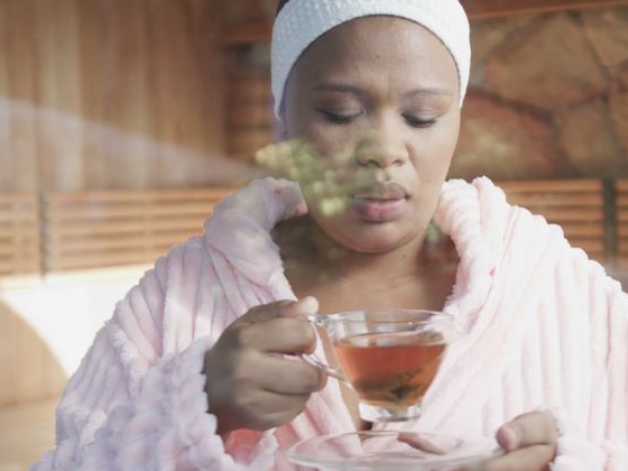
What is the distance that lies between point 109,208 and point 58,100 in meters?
0.18

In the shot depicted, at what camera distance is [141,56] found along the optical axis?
104 centimetres

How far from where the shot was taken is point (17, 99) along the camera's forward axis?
1312 millimetres

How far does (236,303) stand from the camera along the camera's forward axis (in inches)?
30.5

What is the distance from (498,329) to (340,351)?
164 mm

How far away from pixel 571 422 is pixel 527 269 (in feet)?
0.46

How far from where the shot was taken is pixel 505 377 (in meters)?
0.73

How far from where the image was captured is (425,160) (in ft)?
2.28

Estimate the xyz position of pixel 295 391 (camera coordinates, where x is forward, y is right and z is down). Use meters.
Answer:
(0.64, -0.01, 0.09)

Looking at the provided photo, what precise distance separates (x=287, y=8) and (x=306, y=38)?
5cm

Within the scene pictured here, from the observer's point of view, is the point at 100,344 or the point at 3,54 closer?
the point at 100,344

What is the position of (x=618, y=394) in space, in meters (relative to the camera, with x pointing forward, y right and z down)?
(0.73, 0.21, 0.11)

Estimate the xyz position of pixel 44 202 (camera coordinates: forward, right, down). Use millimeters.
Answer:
(1273, -309, -38)

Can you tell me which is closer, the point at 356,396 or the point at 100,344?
the point at 356,396

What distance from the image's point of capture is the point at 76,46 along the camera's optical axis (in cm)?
117

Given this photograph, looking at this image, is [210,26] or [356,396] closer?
[356,396]

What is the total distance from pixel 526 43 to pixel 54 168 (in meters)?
0.58

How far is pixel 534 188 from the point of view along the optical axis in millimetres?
954

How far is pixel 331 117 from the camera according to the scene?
0.69m

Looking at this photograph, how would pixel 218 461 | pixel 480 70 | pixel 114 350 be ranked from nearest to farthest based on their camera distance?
pixel 218 461 → pixel 114 350 → pixel 480 70

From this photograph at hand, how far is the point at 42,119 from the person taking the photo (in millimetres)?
1271

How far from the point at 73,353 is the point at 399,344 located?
1.70 ft

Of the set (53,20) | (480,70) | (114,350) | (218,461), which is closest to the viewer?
(218,461)
